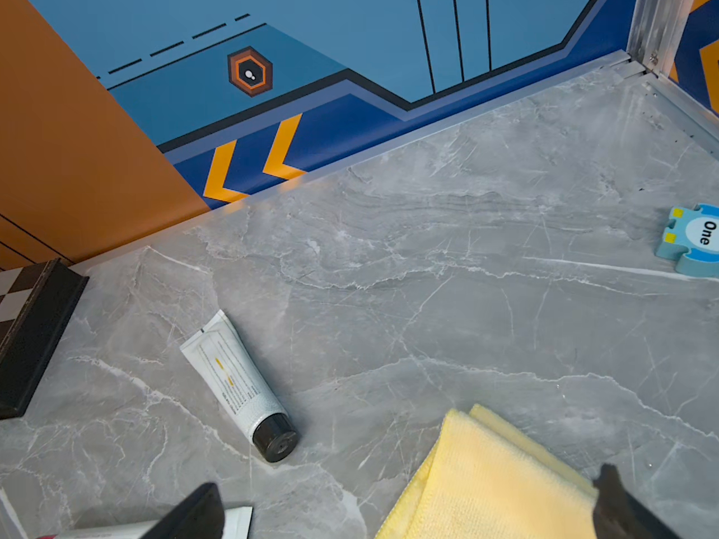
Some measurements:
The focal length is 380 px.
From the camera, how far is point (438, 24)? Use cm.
Roughly 42.1 cm.
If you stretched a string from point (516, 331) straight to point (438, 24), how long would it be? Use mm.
It's about 330 mm.
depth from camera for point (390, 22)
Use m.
Somewhere near 0.415 m.
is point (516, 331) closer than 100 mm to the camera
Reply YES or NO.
NO
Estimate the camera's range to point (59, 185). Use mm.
That's 492 mm.
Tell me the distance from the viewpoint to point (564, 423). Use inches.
Its depth is about 9.4 in.
